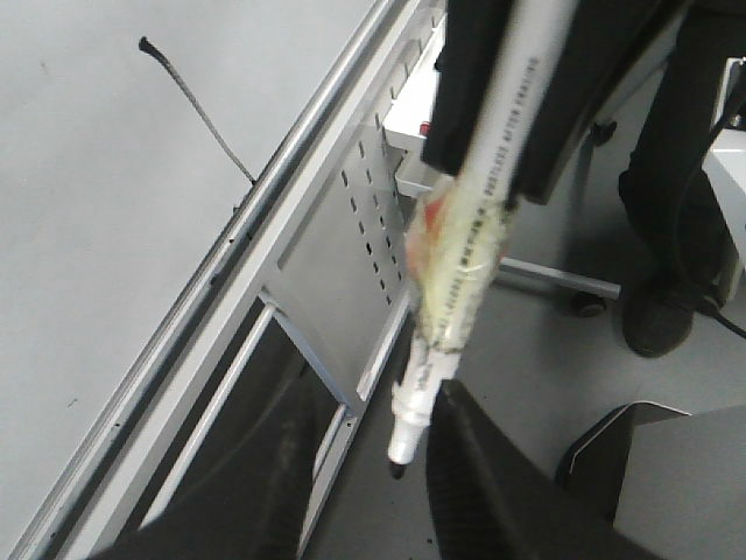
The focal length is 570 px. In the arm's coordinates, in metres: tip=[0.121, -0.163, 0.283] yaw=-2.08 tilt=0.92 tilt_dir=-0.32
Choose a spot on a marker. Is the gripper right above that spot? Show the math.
Marker: pixel (466, 233)
Going straight down, the gripper lands at: (409, 470)
Offset right in the picture ≈ 0.022 m
Offset up in the picture ≈ 0.016 m
Picture right, in the arm's axes = (cos(yaw), sin(yaw)) = (cos(-2.08), sin(-2.08)) = (-0.487, -0.873)
Picture up, in the arm's axes = (-sin(yaw), cos(yaw)) = (0.873, -0.487)
Move = offset right × picture right + offset up × picture up = 0.022 × (-0.487, -0.873) + 0.016 × (0.873, -0.487) = (0.003, -0.027) m
Goal = tip + move = (0.121, -0.163) + (0.003, -0.027) = (0.124, -0.190) m
Distance to move = √(0.003² + (-0.027)²) = 0.027 m
Lined up (within 0.02 m)? 0.027 ≥ 0.02, so no
